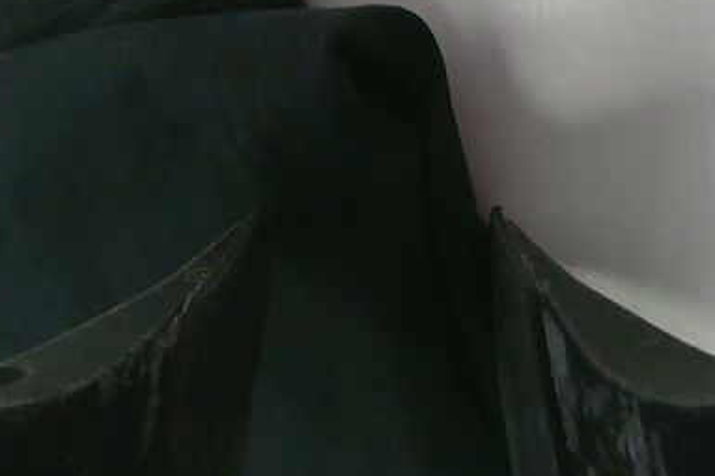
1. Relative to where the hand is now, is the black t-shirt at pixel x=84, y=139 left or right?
Left.
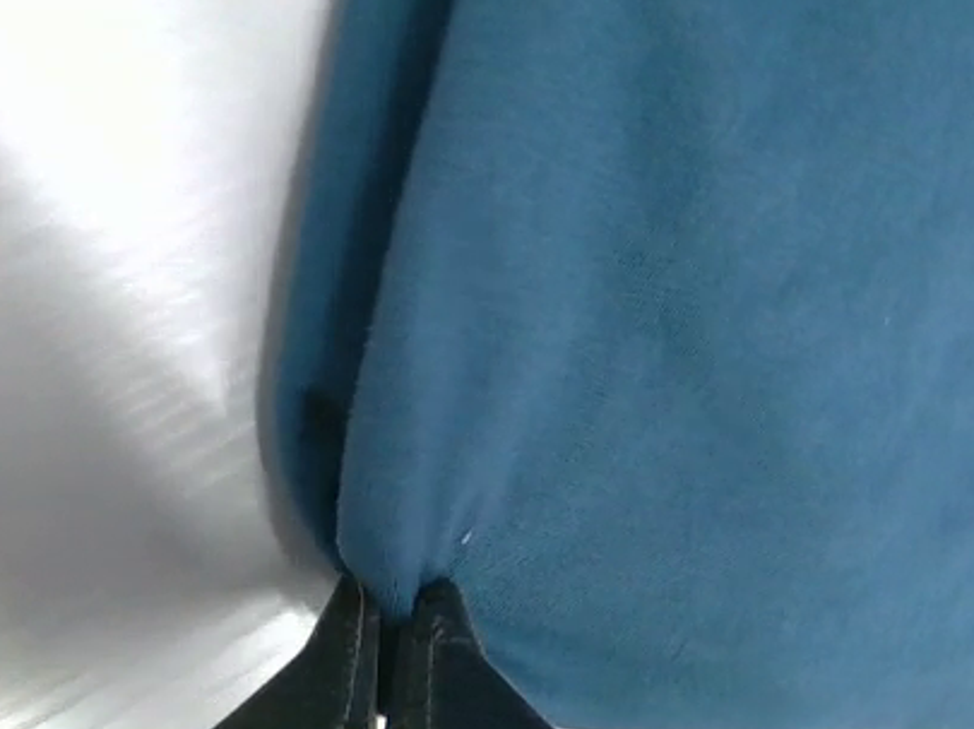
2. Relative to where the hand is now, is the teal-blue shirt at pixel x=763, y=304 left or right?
Right.
